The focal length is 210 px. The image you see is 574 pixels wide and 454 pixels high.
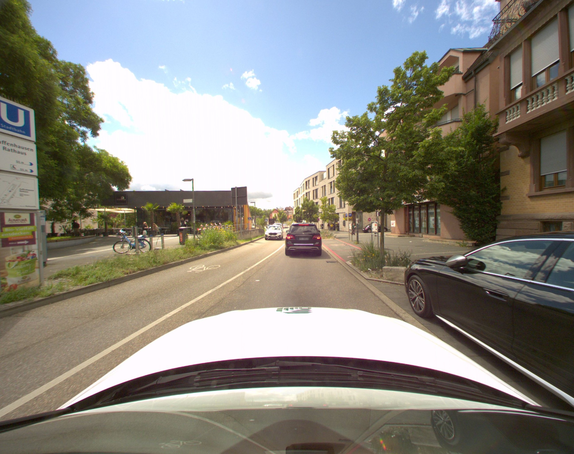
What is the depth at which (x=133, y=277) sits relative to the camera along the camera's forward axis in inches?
253

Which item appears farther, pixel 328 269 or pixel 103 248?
pixel 103 248

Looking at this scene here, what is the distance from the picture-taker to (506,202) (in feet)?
31.5

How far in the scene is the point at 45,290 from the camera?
191 inches

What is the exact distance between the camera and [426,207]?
17799 millimetres

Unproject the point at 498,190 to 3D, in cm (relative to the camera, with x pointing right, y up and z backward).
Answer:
(941, 156, -975)

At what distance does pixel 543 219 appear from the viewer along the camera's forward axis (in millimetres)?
8019

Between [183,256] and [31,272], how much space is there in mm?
4661

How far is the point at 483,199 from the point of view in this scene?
987 cm

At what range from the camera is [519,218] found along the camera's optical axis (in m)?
8.89

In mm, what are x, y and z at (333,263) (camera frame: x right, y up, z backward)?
(1792, -1541, -8983)

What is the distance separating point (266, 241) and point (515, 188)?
17363mm

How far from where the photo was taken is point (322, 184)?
170 feet

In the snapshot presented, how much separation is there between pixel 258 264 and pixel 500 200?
444 inches

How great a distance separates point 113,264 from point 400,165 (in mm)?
9031

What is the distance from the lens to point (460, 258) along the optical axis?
2.67m

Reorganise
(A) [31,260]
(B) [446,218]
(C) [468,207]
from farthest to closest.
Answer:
1. (B) [446,218]
2. (C) [468,207]
3. (A) [31,260]

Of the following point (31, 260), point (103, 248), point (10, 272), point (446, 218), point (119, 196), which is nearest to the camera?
point (10, 272)

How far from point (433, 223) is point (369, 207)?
1369 cm

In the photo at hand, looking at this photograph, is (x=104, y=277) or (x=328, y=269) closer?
(x=104, y=277)

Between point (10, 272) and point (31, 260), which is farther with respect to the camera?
point (31, 260)

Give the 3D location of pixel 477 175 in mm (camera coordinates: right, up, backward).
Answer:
(8825, 2372, -10177)

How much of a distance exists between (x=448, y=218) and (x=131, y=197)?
90.0ft
